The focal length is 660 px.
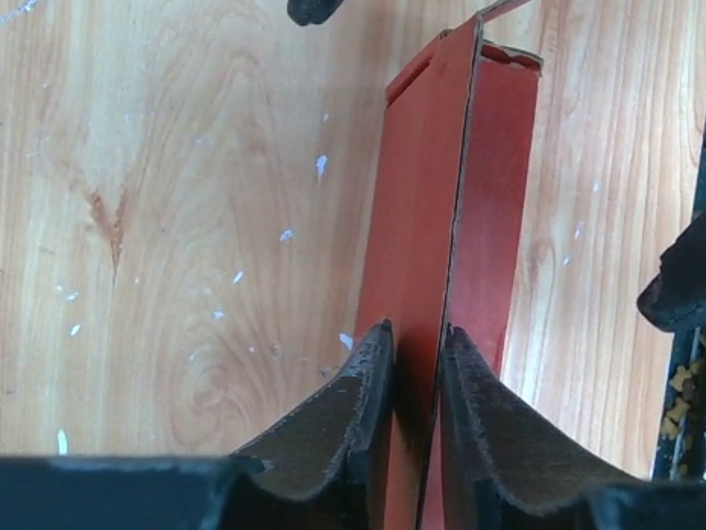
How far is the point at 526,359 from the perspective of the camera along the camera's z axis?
233mm

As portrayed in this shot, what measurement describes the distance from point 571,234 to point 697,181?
57 millimetres

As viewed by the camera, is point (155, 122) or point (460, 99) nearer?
point (460, 99)

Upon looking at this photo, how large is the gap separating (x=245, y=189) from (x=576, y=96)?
4.71 inches

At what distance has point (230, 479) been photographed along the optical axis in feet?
0.112

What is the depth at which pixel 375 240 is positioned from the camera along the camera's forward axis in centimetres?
20.8

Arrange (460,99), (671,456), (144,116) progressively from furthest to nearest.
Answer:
(671,456), (144,116), (460,99)

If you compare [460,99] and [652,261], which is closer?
[460,99]

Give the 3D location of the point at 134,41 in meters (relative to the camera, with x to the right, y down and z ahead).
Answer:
(-0.069, -0.071, 0.216)

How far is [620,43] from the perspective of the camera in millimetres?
225

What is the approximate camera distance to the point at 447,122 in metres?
0.135

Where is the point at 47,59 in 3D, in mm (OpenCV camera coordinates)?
(-95, -64, 215)

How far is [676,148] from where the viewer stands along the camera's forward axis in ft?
0.755

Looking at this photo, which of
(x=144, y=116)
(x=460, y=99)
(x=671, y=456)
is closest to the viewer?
(x=460, y=99)

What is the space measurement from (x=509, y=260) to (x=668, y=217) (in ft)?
0.387

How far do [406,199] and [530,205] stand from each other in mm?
80

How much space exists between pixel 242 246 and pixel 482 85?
0.112m

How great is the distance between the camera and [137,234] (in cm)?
22.1

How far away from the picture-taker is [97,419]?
8.91 inches

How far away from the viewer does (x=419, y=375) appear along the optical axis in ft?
0.427

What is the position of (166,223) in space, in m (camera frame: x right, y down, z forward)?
(-0.060, -0.013, 0.222)

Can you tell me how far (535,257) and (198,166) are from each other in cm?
11.9

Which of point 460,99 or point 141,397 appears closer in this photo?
point 460,99
